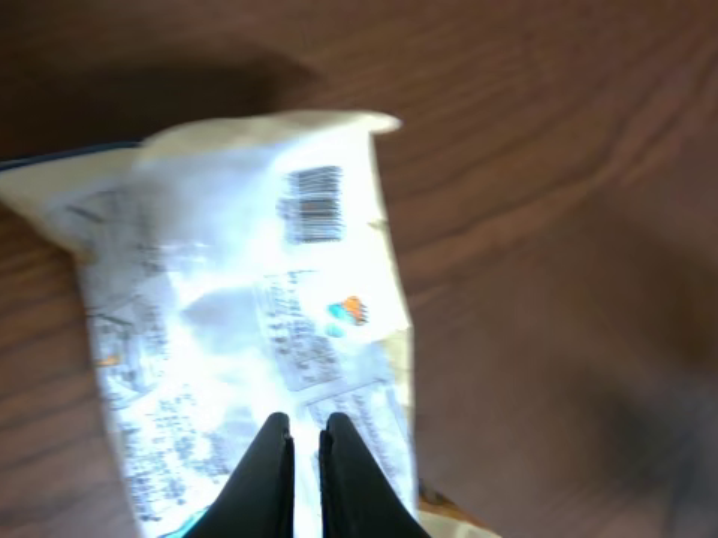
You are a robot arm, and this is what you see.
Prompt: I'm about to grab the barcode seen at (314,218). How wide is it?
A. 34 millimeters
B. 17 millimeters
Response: B

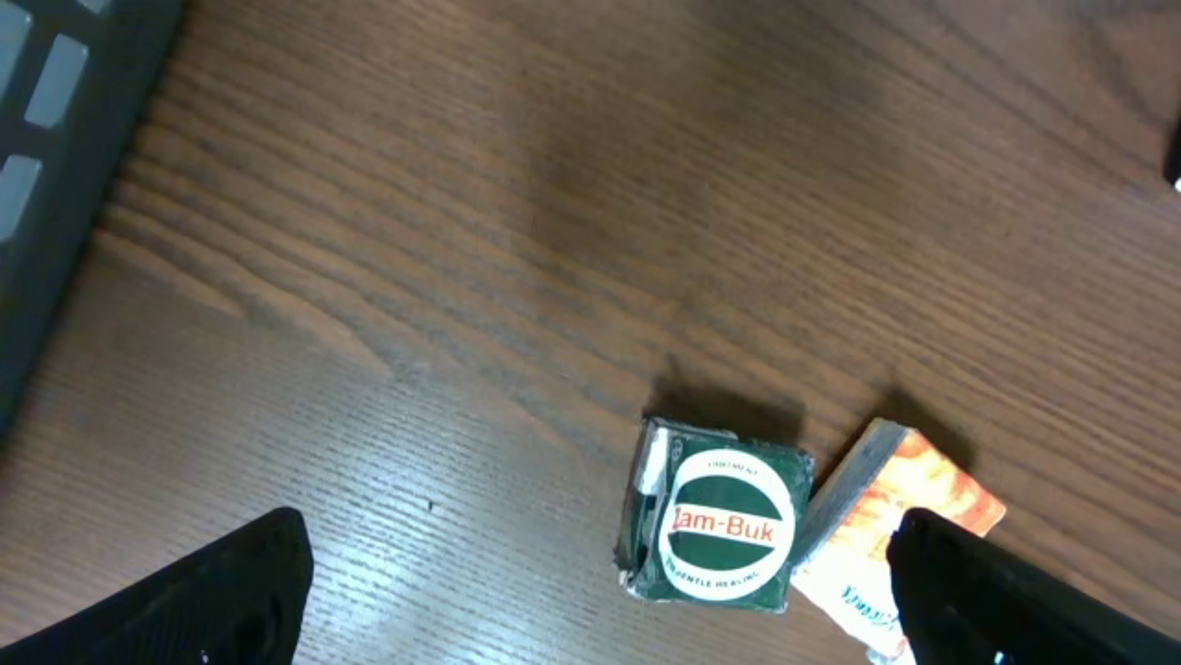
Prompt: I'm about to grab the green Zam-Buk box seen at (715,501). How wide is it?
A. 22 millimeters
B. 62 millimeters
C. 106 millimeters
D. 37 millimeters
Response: B

